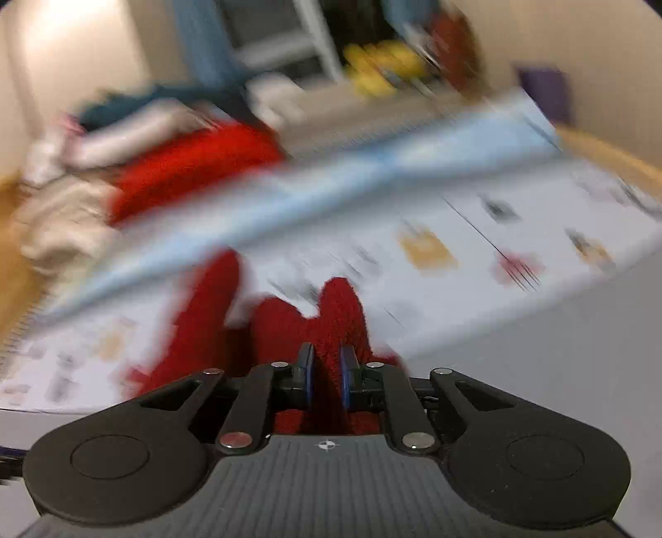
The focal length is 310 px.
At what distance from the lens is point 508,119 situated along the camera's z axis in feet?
2.202

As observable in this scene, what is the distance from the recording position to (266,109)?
1207mm

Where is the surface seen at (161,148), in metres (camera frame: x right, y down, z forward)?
(-0.533, -0.414, 0.829)

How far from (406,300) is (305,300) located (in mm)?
152

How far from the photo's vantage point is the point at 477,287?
371 millimetres

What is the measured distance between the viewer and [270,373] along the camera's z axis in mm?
92

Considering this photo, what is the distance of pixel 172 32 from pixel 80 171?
118.6 centimetres

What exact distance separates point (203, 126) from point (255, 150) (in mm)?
210

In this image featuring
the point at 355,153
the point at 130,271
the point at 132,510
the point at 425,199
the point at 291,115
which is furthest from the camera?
the point at 291,115

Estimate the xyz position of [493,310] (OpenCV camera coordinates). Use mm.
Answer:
(198, 38, 332)

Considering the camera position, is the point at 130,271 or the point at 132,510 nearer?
the point at 132,510

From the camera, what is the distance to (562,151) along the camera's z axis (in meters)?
0.614

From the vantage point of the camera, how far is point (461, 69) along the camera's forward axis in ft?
3.416

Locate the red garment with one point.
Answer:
(335, 314)

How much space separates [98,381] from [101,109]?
102.9 cm

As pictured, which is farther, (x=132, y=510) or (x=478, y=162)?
(x=478, y=162)

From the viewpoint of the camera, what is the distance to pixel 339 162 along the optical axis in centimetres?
85.3

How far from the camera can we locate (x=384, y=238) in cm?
53.6
